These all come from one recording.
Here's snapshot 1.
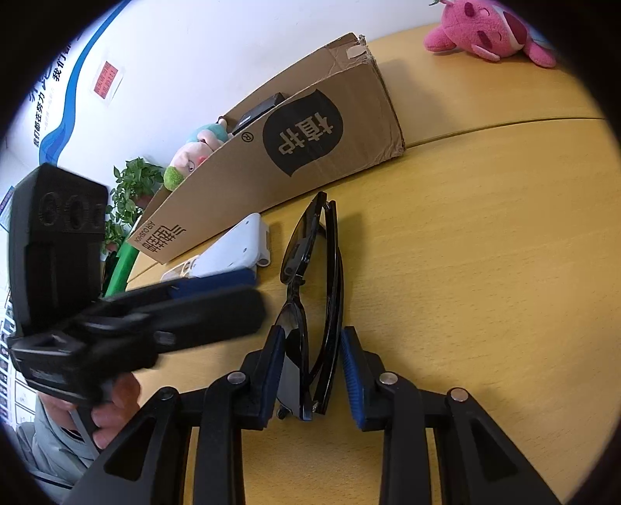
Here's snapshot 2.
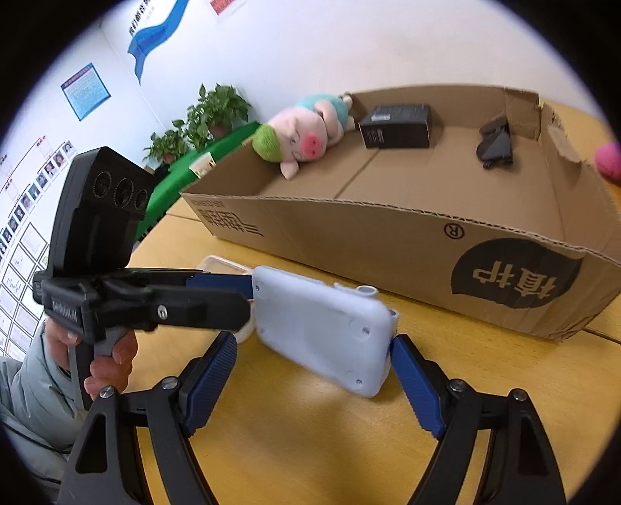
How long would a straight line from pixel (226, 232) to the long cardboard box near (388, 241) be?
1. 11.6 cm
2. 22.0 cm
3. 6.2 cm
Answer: 2. 22.0 cm
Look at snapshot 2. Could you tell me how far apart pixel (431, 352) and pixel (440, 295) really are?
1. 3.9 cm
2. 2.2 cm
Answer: 1. 3.9 cm
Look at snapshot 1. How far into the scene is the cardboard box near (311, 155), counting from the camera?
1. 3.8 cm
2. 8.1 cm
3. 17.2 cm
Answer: 3. 17.2 cm
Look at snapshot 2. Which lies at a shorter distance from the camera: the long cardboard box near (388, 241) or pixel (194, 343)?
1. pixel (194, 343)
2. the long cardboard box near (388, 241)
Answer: 2. the long cardboard box near (388, 241)
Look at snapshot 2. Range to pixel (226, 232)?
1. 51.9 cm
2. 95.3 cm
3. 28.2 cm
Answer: 3. 28.2 cm
